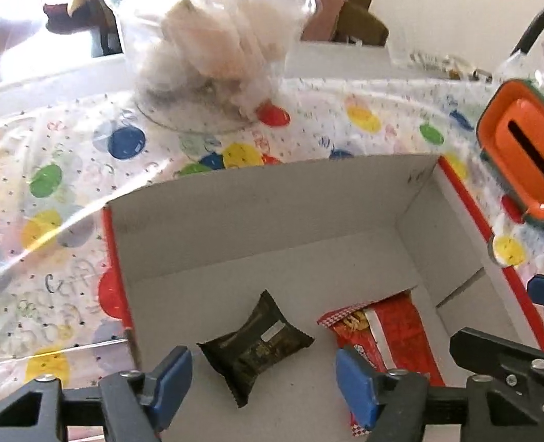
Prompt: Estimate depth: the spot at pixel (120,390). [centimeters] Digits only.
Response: 8.5

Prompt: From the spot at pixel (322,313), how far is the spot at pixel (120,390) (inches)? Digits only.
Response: 10.2

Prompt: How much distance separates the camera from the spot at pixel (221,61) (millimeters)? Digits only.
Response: 365

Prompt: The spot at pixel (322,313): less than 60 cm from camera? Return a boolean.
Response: True

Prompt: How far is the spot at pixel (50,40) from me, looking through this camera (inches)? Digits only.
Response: 75.5

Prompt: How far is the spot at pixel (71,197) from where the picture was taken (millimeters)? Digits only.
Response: 355

